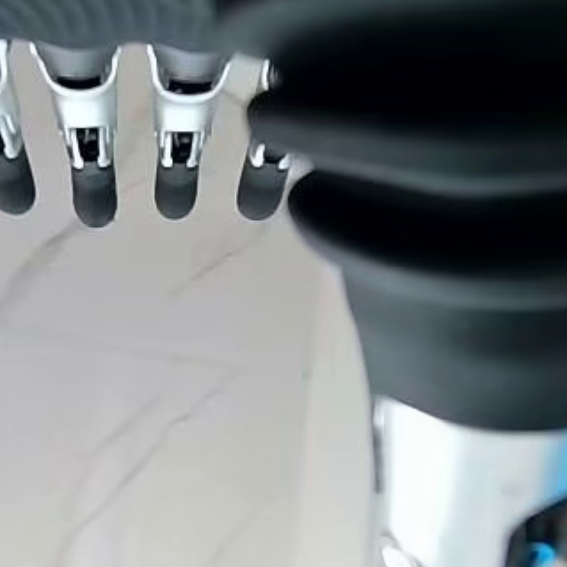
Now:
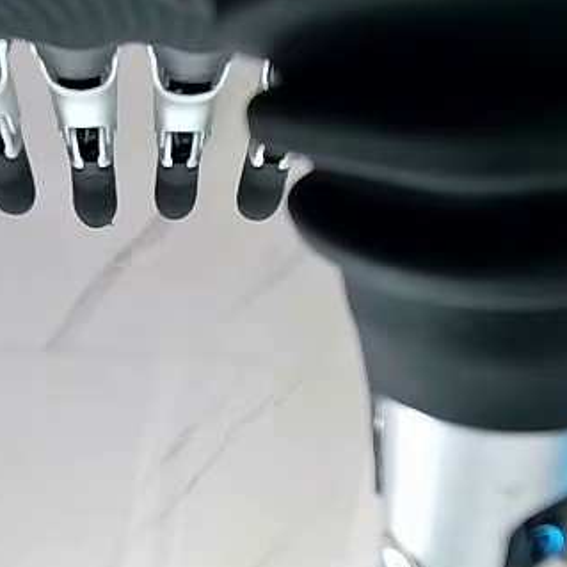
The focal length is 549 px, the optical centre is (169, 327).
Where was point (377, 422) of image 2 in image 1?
on the gripper
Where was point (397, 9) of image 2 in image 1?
on the gripper
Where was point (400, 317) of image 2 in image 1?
on the gripper
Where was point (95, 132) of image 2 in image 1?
on the gripper
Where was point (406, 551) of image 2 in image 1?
on the gripper
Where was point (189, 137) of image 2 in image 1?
on the gripper
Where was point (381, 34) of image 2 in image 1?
on the gripper
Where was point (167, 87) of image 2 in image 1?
on the gripper
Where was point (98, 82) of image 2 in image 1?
on the gripper
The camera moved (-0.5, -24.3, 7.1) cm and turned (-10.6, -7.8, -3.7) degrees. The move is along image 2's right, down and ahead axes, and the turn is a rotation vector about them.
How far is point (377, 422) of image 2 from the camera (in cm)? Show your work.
In image 1: it moves with the camera, so can't triangulate
Depth by eye ≈ 7.6 cm
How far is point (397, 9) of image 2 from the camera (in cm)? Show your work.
In image 1: it moves with the camera, so can't triangulate
Depth by eye ≈ 4.6 cm
